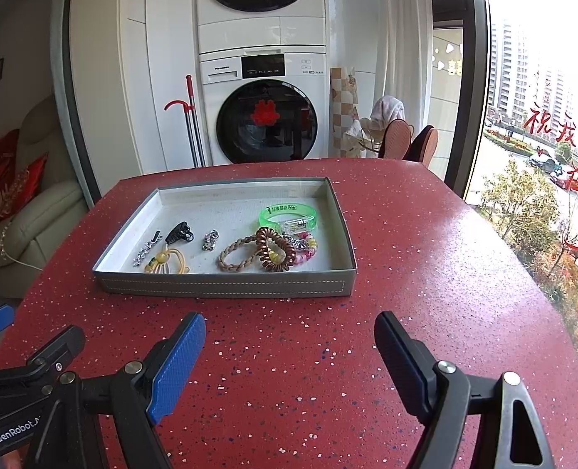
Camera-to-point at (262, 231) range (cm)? 28.4
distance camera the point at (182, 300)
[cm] 24.1
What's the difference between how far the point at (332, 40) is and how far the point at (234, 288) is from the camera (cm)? 80.9
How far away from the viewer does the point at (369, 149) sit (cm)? 97.2
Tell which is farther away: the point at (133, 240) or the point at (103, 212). point at (103, 212)
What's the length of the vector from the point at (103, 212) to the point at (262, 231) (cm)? 37.1
